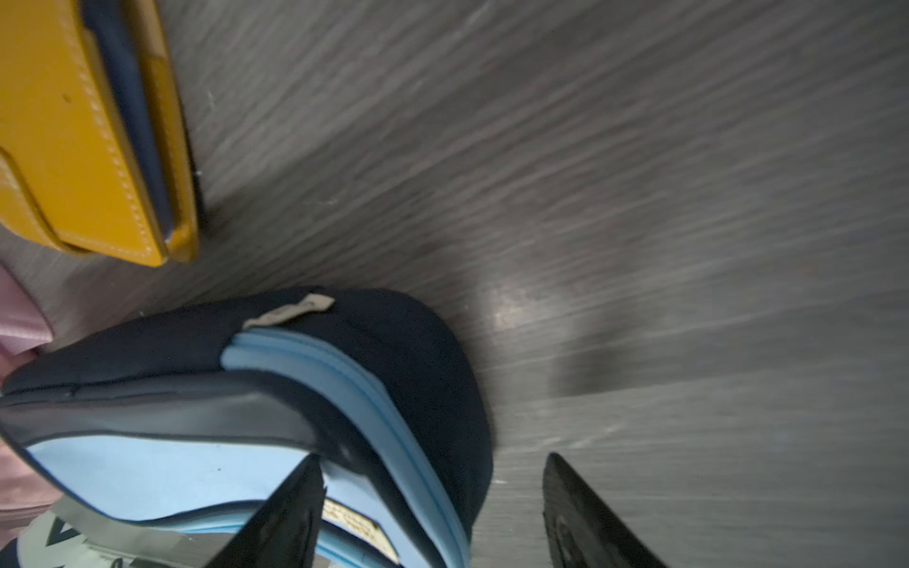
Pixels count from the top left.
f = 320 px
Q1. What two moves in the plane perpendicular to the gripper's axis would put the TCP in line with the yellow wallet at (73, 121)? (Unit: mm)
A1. 91 left, 86 up

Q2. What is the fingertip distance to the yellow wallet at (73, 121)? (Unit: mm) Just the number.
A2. 128

